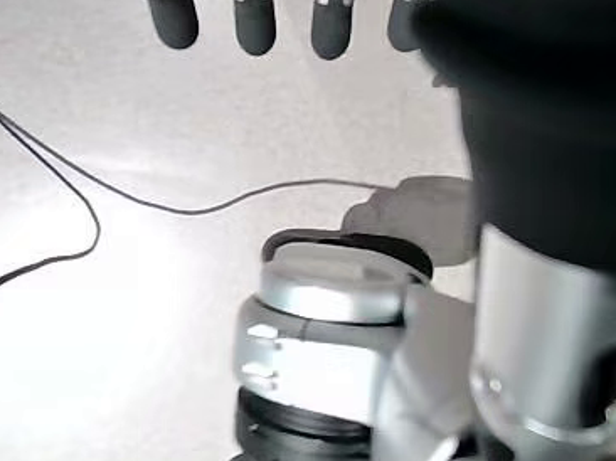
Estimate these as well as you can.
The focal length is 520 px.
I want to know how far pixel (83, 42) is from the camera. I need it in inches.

25.4

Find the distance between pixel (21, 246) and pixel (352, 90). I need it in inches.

17.9

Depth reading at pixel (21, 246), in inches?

24.3

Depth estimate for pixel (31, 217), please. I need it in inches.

24.5

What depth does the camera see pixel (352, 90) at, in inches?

26.4

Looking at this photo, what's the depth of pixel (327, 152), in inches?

25.9

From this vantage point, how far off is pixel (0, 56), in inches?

25.1

